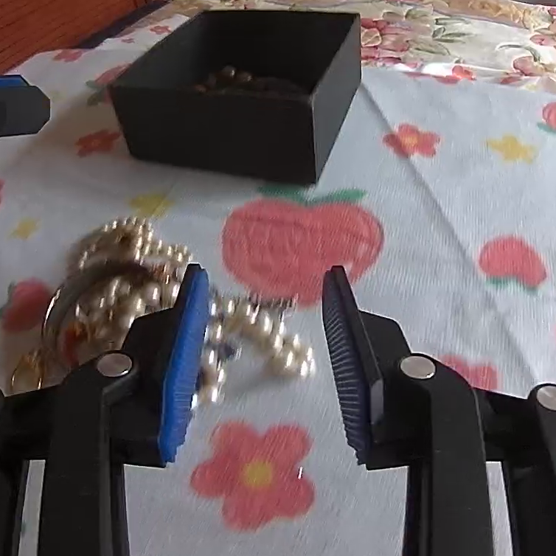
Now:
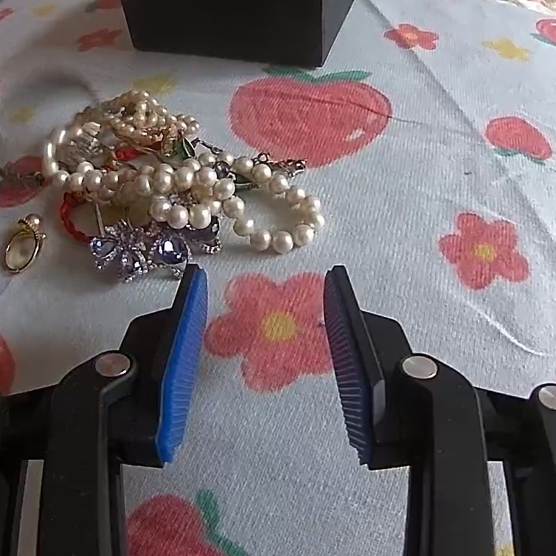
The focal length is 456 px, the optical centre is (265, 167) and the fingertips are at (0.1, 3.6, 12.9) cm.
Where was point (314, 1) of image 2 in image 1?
[305, 127]
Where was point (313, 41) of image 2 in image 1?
[306, 163]
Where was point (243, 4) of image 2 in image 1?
[235, 128]
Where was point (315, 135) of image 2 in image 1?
[305, 270]
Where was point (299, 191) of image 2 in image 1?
[286, 332]
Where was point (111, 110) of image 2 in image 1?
[108, 241]
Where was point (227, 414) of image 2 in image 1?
[208, 548]
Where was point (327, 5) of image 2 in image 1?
[318, 129]
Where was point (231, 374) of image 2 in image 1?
[213, 512]
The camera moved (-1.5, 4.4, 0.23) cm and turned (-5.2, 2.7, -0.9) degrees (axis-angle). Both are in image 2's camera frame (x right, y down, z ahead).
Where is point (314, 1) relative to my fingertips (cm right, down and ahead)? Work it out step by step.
Same point in image 1: (305, 127)
Lens distortion: too large to triangulate
Depth by eye ≈ 22.0 cm
Right of the camera ≈ 2.5 cm
Down from the camera ≈ -8.4 cm
From the fingertips = (right, down, depth) − fingertips = (2.5, -8.4, 22.0) − (0.1, 3.6, 12.9) = (2.4, -12.0, 9.1) cm
Between the fingers? no
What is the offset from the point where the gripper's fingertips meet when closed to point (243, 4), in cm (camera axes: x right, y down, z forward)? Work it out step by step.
Same point in image 1: (235, 128)
Lens distortion: too large to triangulate
Depth by eye ≈ 23.4 cm
Right of the camera ≈ -1.2 cm
Down from the camera ≈ -8.7 cm
From the fingertips = (right, down, depth) − fingertips = (-1.2, -8.7, 23.4) − (0.1, 3.6, 12.9) = (-1.3, -12.3, 10.5) cm
Between the fingers? no
